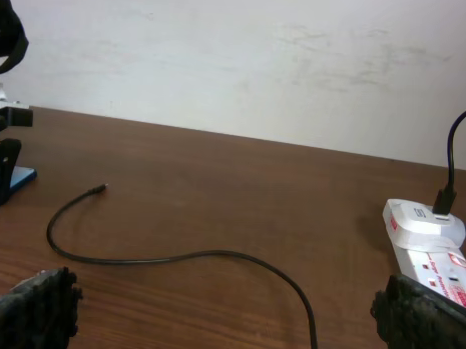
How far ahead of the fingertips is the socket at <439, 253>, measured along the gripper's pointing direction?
7.9 inches
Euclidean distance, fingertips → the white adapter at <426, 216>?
12.6 inches
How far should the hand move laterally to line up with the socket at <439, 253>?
8.5 inches to the right
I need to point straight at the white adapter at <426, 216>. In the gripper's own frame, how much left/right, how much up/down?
8.0 inches to the right; 4.6 inches down
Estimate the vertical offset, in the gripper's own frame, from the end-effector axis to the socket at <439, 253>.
5.9 inches down
